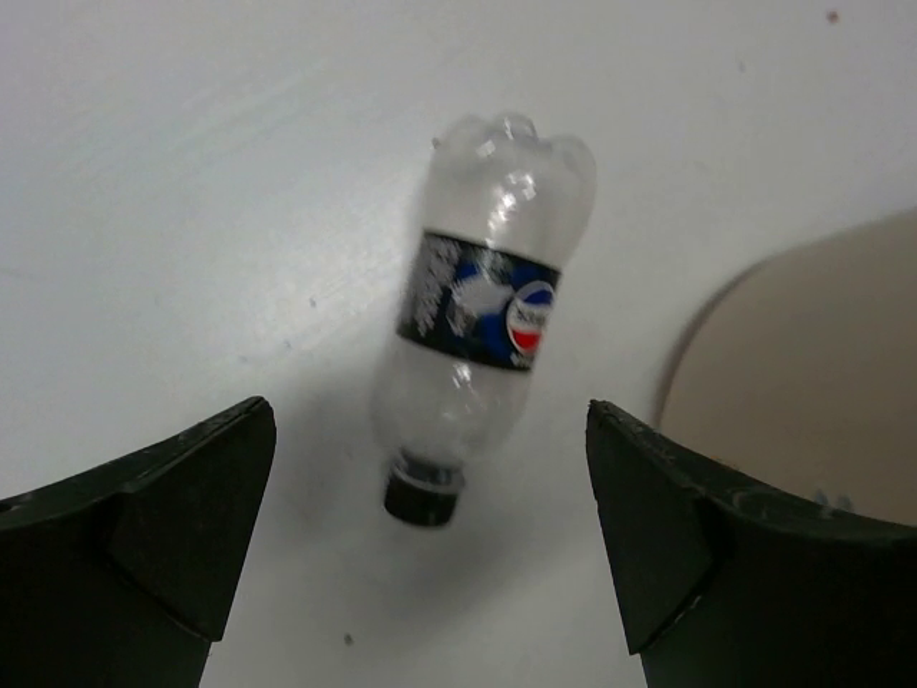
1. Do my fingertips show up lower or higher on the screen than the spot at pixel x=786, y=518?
higher
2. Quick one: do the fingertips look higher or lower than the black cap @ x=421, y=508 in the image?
higher
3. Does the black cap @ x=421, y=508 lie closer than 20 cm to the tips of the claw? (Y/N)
Y
